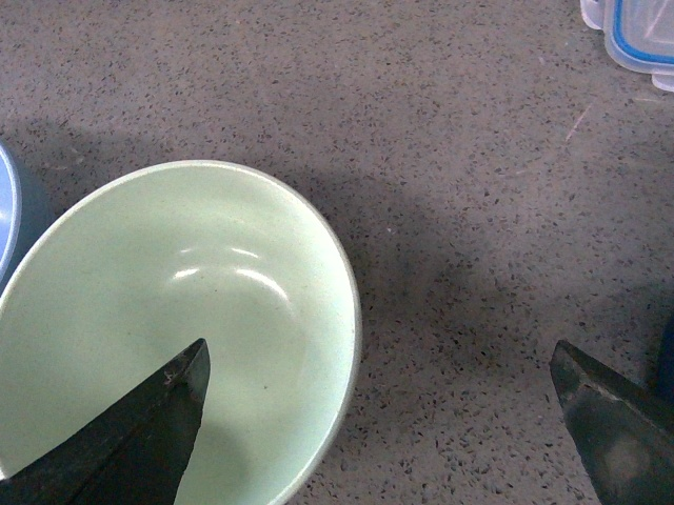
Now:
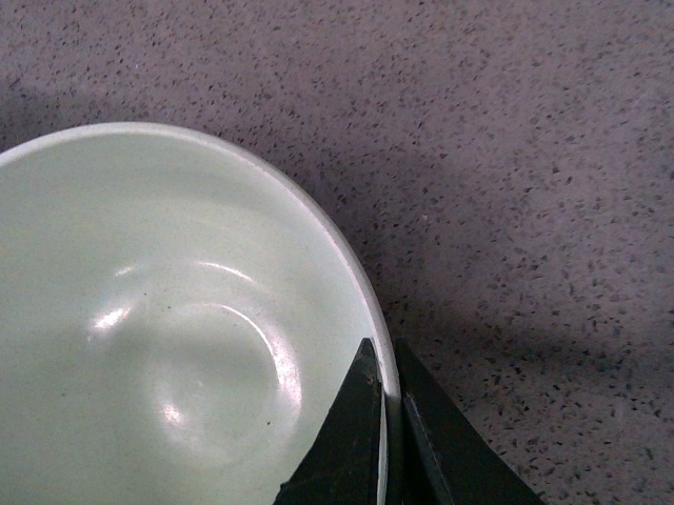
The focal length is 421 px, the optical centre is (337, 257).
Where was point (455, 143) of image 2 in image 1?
[412, 173]
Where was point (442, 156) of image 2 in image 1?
[402, 183]
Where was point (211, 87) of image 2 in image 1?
[223, 129]
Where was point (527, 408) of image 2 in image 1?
[461, 369]
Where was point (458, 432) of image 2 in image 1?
on the gripper
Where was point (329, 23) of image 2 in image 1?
[316, 78]
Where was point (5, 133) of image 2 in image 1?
[58, 164]
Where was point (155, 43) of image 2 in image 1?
[177, 93]
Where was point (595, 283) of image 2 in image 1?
[513, 277]
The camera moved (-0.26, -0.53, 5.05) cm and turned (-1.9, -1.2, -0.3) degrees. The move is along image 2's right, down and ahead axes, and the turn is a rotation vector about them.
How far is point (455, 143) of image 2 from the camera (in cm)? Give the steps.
In image 1: (412, 173)
Lens distortion: small
Without the rotation = (412, 173) rotated by (1.9, 1.2, 0.3) degrees = (422, 158)
Disparity in x = 422 - 455 = -33 px
Pixels from centre = 422 - 337 = 85 px
Depth = (focal length * move right - pixels from centre * move ahead) / disparity = (421 * (-0.26) - 85 * 5.05) / (-33) = (-109.46 - 429.25) / (-33) = -538.71 / (-33) = 16.3 cm
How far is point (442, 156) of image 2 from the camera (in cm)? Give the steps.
In image 1: (402, 183)
Lens distortion: small
Without the rotation = (402, 183) rotated by (1.9, 1.2, 0.3) degrees = (412, 169)
Disparity in x = 412 - 442 = -30 px
Pixels from centre = 412 - 337 = 75 px
Depth = (focal length * move right - pixels from centre * move ahead) / disparity = (421 * (-0.26) - 75 * 5.05) / (-30) = (-109.46 - 378.75) / (-30) = -488.21 / (-30) = 16.3 cm
